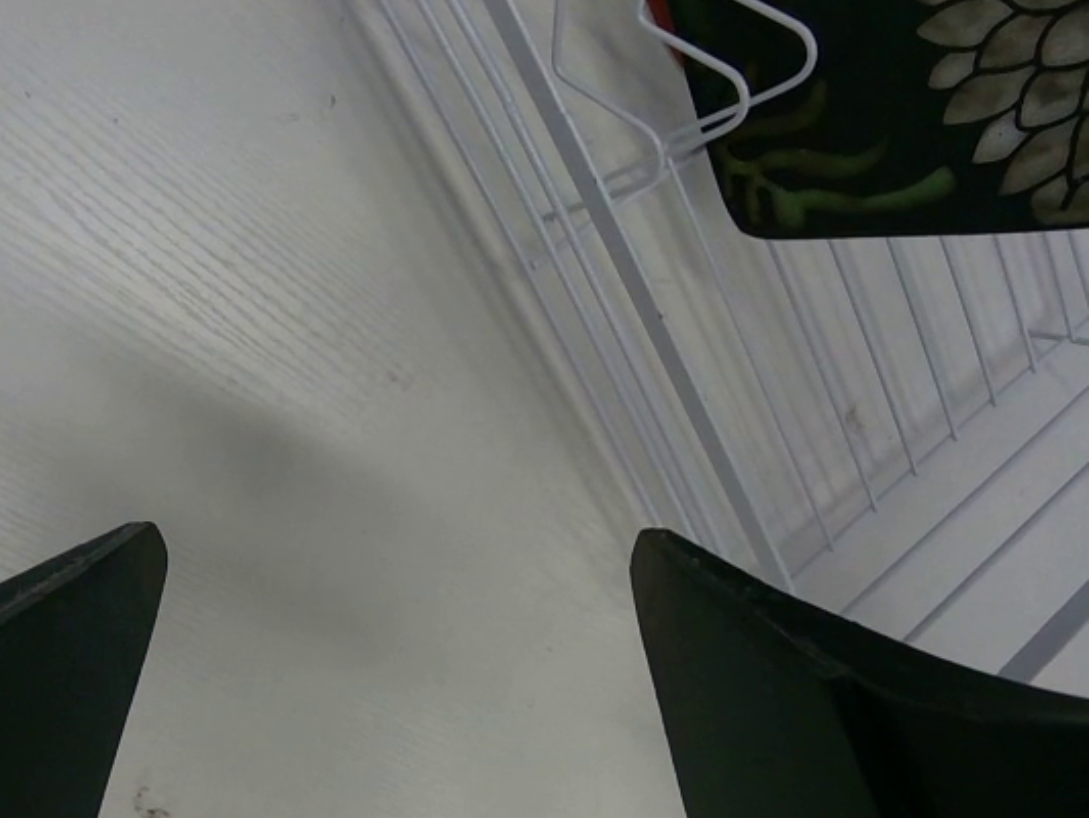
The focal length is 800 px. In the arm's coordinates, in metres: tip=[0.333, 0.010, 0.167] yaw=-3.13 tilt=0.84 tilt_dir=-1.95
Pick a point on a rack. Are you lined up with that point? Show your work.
Rack: at (850, 416)
Spot straight below the gripper: (251, 450)
Offset right in the picture ≈ 0.289 m
Offset up in the picture ≈ 0.006 m
Picture right, in the arm's axes = (cos(yaw), sin(yaw)) = (cos(-3.13), sin(-3.13)) = (-1.000, -0.012)
Picture up, in the arm's axes = (-sin(yaw), cos(yaw)) = (0.012, -1.000)
Move = offset right * picture right + offset up * picture up = 0.289 * (-1.000, -0.012) + 0.006 * (0.012, -1.000) = (-0.289, -0.009) m
Target = tip + move = (0.333, 0.010) + (-0.289, -0.009) = (0.044, 0.001) m
Distance to move = sqrt((-0.289)^2 + (-0.009)^2) = 0.289 m
Lined up (within 0.02 m)? 0.289 >= 0.02, so no
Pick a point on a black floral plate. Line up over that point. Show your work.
Black floral plate: at (936, 119)
Spot straight below the gripper: (251, 450)
Offset right in the picture ≈ 0.183 m
Offset up in the picture ≈ 0.105 m
Picture right, in the arm's axes = (cos(yaw), sin(yaw)) = (cos(-3.13), sin(-3.13)) = (-1.000, -0.012)
Picture up, in the arm's axes = (-sin(yaw), cos(yaw)) = (0.012, -1.000)
Move = offset right * picture right + offset up * picture up = 0.183 * (-1.000, -0.012) + 0.105 * (0.012, -1.000) = (-0.182, -0.107) m
Target = tip + move = (0.333, 0.010) + (-0.182, -0.107) = (0.151, -0.097) m
Distance to move = sqrt((-0.182)^2 + (-0.107)^2) = 0.211 m
Lined up to begin with (within 0.02 m)? 0.211 >= 0.02, so no
